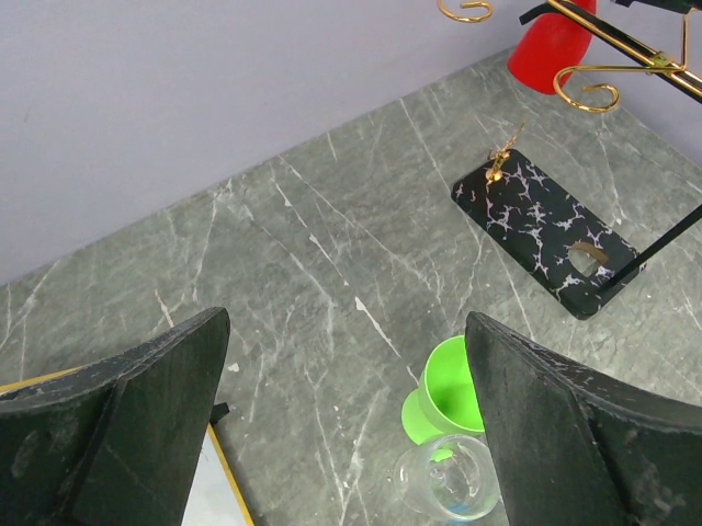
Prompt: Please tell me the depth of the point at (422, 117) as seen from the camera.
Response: 73.0 centimeters

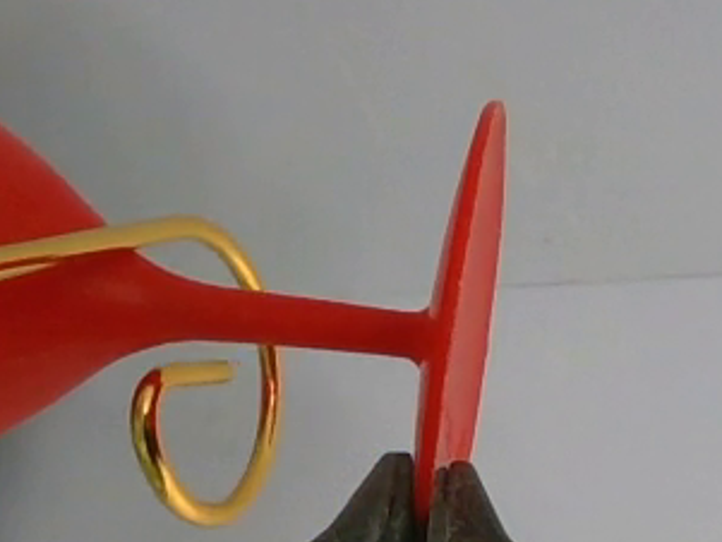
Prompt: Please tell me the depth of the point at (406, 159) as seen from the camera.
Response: 39.6 centimeters

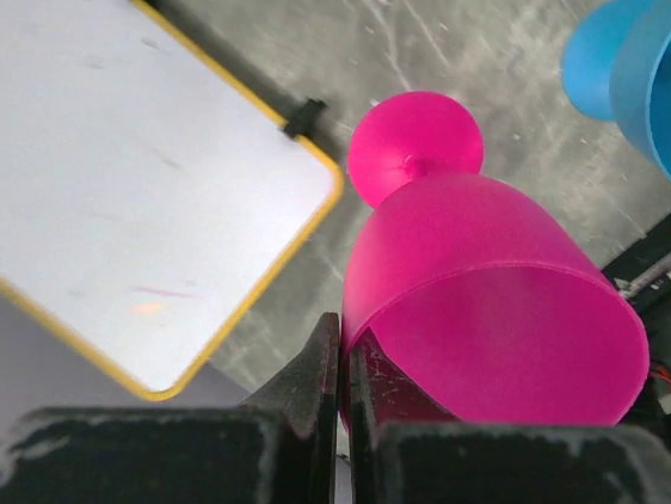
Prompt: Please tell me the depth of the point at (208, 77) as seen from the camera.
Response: 33.2 centimeters

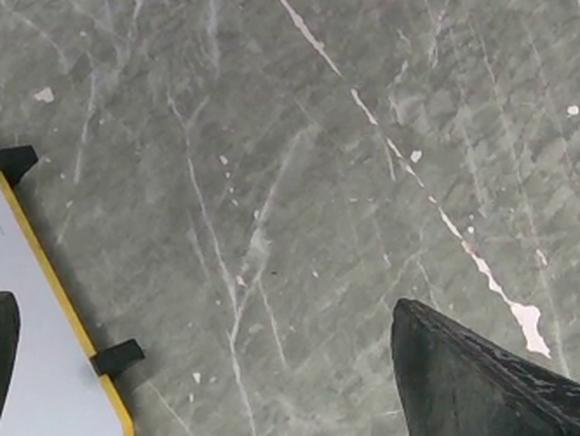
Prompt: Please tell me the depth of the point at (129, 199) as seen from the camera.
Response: 45.1 centimeters

